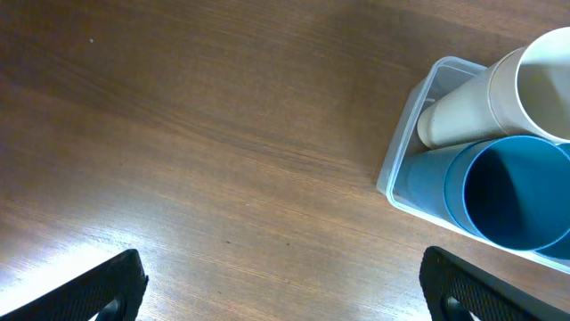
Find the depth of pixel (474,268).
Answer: It's 7.5 centimeters away.
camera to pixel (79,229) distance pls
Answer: Somewhere near 45.6 centimeters.
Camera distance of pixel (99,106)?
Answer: The depth is 45.6 centimeters.
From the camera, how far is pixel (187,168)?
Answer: It's about 44.7 centimeters away.
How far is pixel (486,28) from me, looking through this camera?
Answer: Roughly 42.3 centimeters from the viewpoint.
